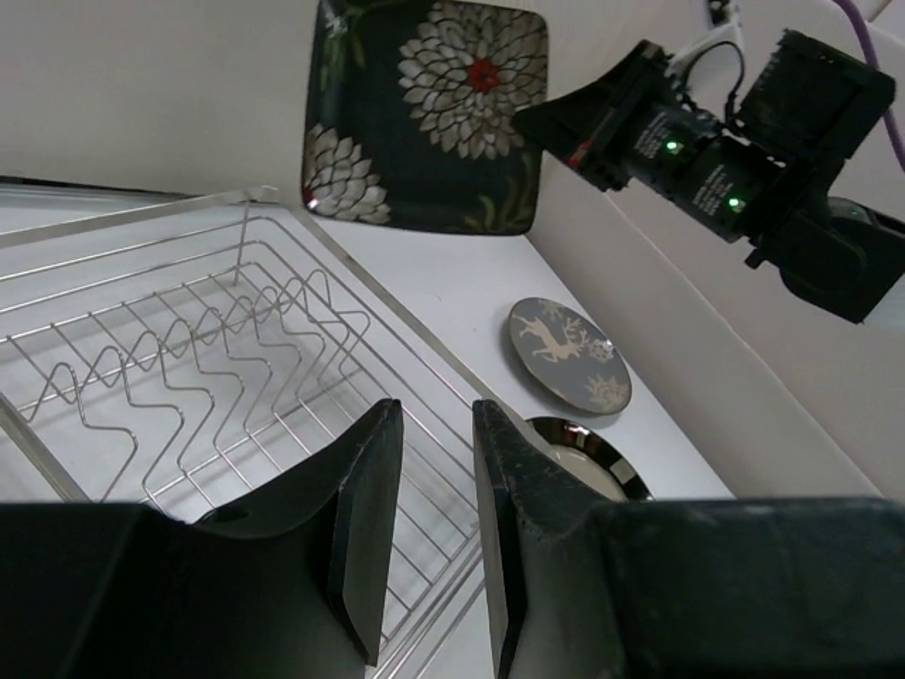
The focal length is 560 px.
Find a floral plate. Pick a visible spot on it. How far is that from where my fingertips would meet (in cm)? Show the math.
Where the fingertips would meet: at (434, 407), depth ≈ 14.9 cm
Floral plate: at (419, 84), depth ≈ 44.4 cm
Ahead = object depth − fingertip depth = 44.4 − 14.9 = 29.5 cm
Right of the fingertips ≈ -2.4 cm
Down from the fingertips ≈ -22.9 cm
Total distance = √(ahead² + right² + down²) = √(29.5² + (-2.4)² + (-22.9)²) = 37.4 cm
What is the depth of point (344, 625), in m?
0.080
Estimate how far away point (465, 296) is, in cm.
79.0
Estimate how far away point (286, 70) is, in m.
0.604
